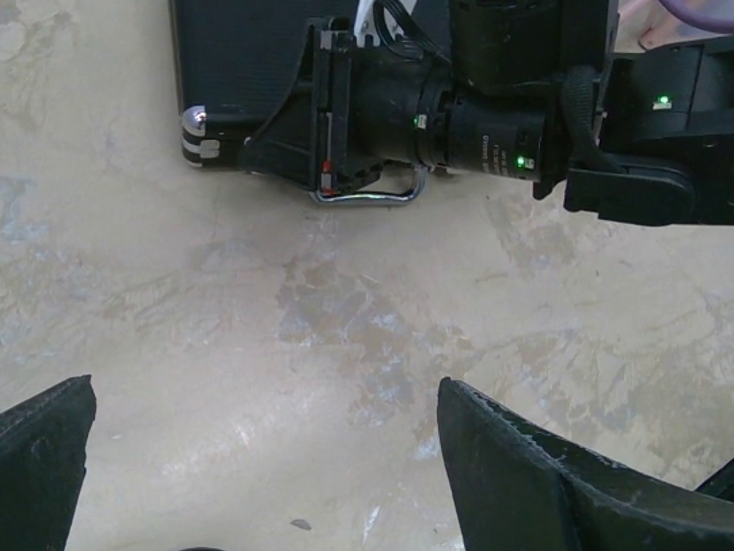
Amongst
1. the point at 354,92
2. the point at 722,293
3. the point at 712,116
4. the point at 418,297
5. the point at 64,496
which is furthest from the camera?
the point at 722,293

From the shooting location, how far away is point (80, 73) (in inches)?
18.16

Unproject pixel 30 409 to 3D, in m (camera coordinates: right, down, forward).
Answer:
(-0.067, 0.027, 0.108)

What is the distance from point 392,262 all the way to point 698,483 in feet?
1.033

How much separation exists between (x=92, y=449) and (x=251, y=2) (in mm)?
361

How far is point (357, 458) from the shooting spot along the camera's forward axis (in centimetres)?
42.1

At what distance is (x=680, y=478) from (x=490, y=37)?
42.1 centimetres

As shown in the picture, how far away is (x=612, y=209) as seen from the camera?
29.6 centimetres

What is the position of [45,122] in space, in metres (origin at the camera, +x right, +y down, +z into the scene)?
(-0.254, -0.121, 0.435)

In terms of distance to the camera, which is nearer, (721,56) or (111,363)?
(721,56)

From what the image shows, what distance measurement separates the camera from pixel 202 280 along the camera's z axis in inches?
16.98

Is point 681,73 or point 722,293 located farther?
point 722,293

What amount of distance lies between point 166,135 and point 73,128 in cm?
7.2

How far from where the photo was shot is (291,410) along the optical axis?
41.7cm

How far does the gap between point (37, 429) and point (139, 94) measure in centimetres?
43.0

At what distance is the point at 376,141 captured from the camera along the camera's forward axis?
13.56 inches

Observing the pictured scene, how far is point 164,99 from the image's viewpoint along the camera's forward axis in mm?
479

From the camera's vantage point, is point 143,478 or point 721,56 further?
point 143,478

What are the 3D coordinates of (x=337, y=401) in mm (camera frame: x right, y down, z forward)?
(-23, 94, 433)

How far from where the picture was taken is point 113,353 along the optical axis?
1.274ft

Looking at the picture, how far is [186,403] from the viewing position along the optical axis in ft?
1.292

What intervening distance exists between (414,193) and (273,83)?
0.152 meters

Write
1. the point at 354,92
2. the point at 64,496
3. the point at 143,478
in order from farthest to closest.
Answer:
the point at 143,478 → the point at 354,92 → the point at 64,496
